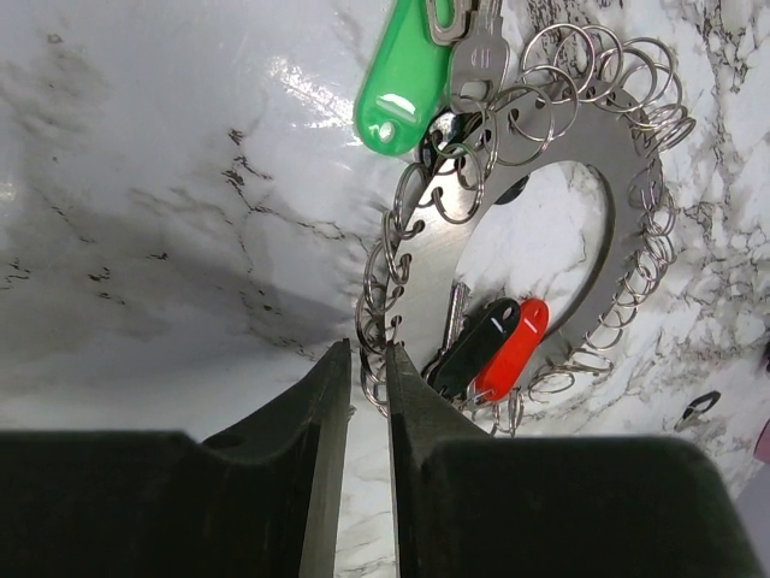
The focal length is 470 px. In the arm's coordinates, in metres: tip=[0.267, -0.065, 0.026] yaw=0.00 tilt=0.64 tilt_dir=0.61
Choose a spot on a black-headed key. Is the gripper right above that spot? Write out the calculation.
Black-headed key: pixel (479, 347)
Where the gripper would land: (350, 335)
Error right in the picture: about 0.051 m
Error up in the picture: about -0.019 m
Picture right, in the arm's axes = (cos(yaw), sin(yaw)) = (cos(0.00), sin(0.00)) = (1.000, 0.000)
Picture up, in the arm's axes = (-sin(yaw), cos(yaw)) = (0.000, 1.000)
Move = error right * picture right + error up * picture up = 0.051 * (1.000, 0.000) + (-0.019) * (0.000, 1.000) = (0.051, -0.019) m
Goal = tip + move = (0.267, -0.065) + (0.051, -0.019) = (0.318, -0.084) m
Distance to move = sqrt(0.051^2 + (-0.019)^2) = 0.054 m
Lined up (within 0.02 m)? 0.054 >= 0.02, so no
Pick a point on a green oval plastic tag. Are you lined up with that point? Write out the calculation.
Green oval plastic tag: pixel (397, 84)
Where the gripper would land: (350, 335)
Error right in the picture: about 0.016 m
Error up in the picture: about 0.077 m
Picture right, in the arm's axes = (cos(yaw), sin(yaw)) = (cos(0.00), sin(0.00)) = (1.000, 0.000)
Picture up, in the arm's axes = (-sin(yaw), cos(yaw)) = (0.000, 1.000)
Move = error right * picture right + error up * picture up = 0.016 * (1.000, 0.000) + 0.077 * (0.000, 1.000) = (0.016, 0.077) m
Goal = tip + move = (0.267, -0.065) + (0.016, 0.077) = (0.283, 0.012) m
Distance to move = sqrt(0.016^2 + 0.077^2) = 0.079 m
Lined up (within 0.02 m)? 0.079 >= 0.02, so no
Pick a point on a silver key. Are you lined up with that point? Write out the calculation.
Silver key: pixel (479, 58)
Where the gripper would land: (350, 335)
Error right in the picture: about 0.040 m
Error up in the picture: about 0.083 m
Picture right, in the arm's axes = (cos(yaw), sin(yaw)) = (cos(0.00), sin(0.00)) = (1.000, 0.000)
Picture up, in the arm's axes = (-sin(yaw), cos(yaw)) = (0.000, 1.000)
Move = error right * picture right + error up * picture up = 0.040 * (1.000, 0.000) + 0.083 * (0.000, 1.000) = (0.040, 0.083) m
Goal = tip + move = (0.267, -0.065) + (0.040, 0.083) = (0.307, 0.018) m
Distance to move = sqrt(0.040^2 + 0.083^2) = 0.092 m
Lined up (within 0.02 m)? 0.092 >= 0.02, so no
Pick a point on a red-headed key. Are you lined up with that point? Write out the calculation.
Red-headed key: pixel (517, 349)
Where the gripper would land: (350, 335)
Error right in the picture: about 0.074 m
Error up in the picture: about -0.030 m
Picture right, in the arm's axes = (cos(yaw), sin(yaw)) = (cos(0.00), sin(0.00)) = (1.000, 0.000)
Picture up, in the arm's axes = (-sin(yaw), cos(yaw)) = (0.000, 1.000)
Move = error right * picture right + error up * picture up = 0.074 * (1.000, 0.000) + (-0.030) * (0.000, 1.000) = (0.074, -0.030) m
Goal = tip + move = (0.267, -0.065) + (0.074, -0.030) = (0.341, -0.095) m
Distance to move = sqrt(0.074^2 + (-0.030)^2) = 0.080 m
Lined up (within 0.02 m)? 0.080 >= 0.02, so no
